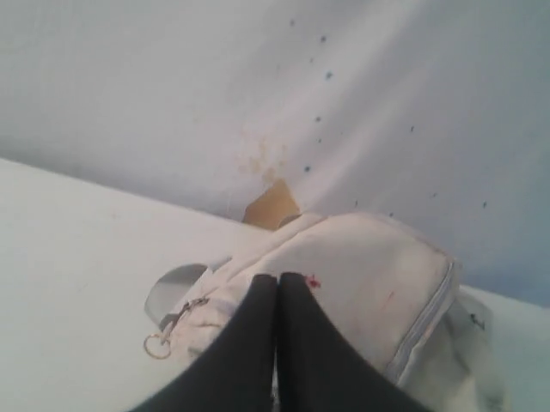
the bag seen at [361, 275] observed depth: 52.2cm
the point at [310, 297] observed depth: 10.0cm
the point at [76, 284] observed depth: 57.5cm
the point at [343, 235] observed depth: 57.0cm
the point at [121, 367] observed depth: 47.4cm
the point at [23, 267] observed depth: 58.0cm
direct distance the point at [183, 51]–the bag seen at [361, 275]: 49.5cm
